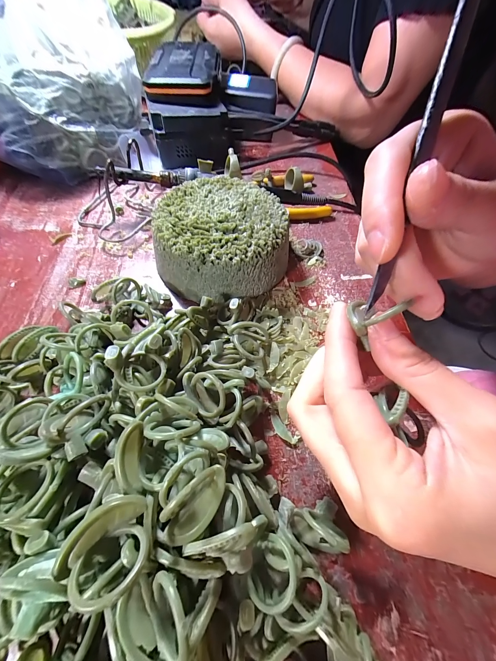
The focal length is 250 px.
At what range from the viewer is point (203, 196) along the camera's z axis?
0.631ft

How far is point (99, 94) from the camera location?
0.240 meters

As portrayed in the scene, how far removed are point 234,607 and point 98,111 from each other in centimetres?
38.1

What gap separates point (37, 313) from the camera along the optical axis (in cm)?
18.3

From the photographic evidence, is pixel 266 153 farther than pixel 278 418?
Yes

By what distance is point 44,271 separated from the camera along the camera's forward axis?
0.671ft

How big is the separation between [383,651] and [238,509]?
3.49 inches

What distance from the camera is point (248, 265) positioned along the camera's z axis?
0.564 ft

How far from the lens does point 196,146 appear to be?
0.899 feet

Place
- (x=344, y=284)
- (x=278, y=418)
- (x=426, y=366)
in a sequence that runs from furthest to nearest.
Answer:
(x=344, y=284)
(x=278, y=418)
(x=426, y=366)

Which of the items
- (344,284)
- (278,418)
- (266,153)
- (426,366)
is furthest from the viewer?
(266,153)

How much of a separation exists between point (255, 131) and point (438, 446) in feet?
1.170

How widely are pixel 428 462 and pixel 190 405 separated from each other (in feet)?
0.314

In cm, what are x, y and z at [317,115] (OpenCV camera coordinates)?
(10.2, -31.6, 37.0)

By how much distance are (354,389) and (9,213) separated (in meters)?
0.331

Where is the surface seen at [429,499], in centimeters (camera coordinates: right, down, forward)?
(5.3, 5.0, 7.4)

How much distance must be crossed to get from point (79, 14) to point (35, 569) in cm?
45.5

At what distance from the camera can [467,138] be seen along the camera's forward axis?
10.2 cm

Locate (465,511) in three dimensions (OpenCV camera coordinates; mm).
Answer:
(62, 52, 72)

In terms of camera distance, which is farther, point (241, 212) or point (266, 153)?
point (266, 153)

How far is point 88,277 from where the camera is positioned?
0.203 meters

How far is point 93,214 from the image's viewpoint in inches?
9.65

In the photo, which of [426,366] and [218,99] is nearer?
[426,366]
